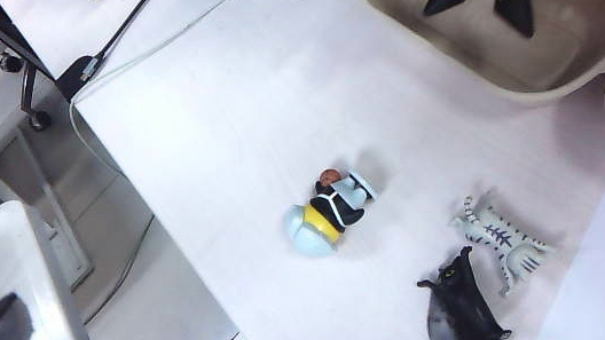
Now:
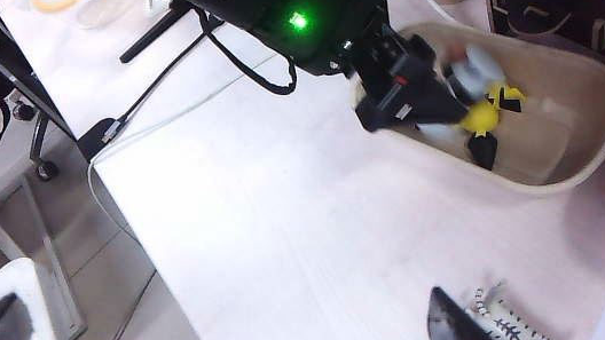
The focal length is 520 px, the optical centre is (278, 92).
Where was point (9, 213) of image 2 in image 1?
[7, 165]
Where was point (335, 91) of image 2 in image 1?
[317, 10]
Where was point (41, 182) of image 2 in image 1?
[35, 132]
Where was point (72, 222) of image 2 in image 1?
[70, 170]
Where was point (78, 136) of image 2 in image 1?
[56, 77]
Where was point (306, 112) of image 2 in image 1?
[289, 35]
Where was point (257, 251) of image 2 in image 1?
[244, 176]
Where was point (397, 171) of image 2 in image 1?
[383, 87]
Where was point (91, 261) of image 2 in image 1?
[92, 206]
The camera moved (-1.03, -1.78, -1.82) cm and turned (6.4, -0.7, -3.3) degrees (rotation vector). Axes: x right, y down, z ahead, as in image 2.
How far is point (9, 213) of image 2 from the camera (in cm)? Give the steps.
In image 1: (7, 165)
Lens distortion: small
Corrected for the turn = (7, 165) rotated by (-6.4, 0.7, 3.3) degrees = (4, 209)
Parallax in x = 4 - 9 = -5 px, too small to triangulate
Depth by eye ≈ 180.9 cm
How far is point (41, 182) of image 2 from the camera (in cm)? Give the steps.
In image 1: (35, 132)
Lens distortion: small
Corrected for the turn = (35, 132) rotated by (-6.4, 0.7, 3.3) degrees = (36, 177)
Parallax in x = 36 - 41 = -5 px, too small to triangulate
Depth by eye ≈ 184.3 cm
